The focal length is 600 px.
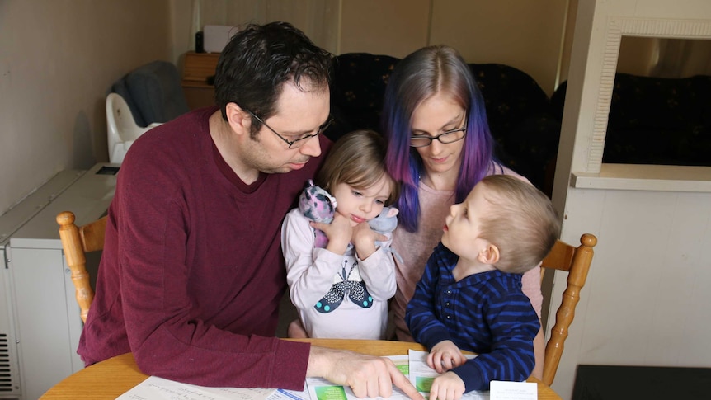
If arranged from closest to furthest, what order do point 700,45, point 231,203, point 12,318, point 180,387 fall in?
point 180,387, point 231,203, point 12,318, point 700,45

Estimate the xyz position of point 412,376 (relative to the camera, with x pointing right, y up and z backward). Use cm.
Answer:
(11, -35, -118)

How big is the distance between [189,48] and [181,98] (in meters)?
1.19

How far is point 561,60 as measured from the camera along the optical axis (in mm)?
5125

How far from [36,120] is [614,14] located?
6.86 feet

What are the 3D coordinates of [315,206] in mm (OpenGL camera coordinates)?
(-94, -15, -1405)

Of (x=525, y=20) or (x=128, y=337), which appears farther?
(x=525, y=20)

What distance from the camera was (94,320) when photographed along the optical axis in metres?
1.40

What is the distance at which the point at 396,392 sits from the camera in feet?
3.69

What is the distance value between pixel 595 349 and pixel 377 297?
43.1 inches

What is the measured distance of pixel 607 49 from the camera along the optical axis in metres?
1.85

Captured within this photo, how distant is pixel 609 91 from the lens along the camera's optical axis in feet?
6.22

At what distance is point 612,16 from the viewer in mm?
1823

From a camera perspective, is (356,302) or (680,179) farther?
(680,179)

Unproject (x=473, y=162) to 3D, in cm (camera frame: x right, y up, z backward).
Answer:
(30, 10, -150)

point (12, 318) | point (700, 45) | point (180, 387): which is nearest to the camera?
point (180, 387)

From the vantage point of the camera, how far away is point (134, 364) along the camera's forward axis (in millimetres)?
1188

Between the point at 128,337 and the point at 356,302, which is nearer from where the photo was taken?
the point at 128,337

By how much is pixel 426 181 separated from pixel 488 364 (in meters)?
0.59

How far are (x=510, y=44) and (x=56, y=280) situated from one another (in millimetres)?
4309

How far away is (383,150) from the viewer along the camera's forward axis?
150 centimetres

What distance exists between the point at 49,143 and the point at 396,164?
168 cm

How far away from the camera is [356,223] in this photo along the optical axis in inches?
59.0
